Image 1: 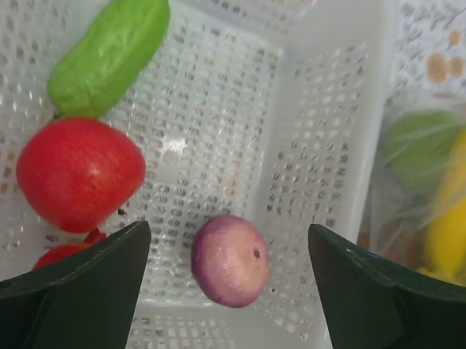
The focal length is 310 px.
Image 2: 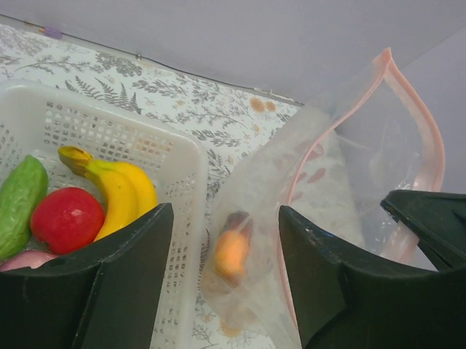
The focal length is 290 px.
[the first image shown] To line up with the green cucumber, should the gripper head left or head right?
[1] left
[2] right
[1]
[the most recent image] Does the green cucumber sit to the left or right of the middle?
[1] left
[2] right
[1]
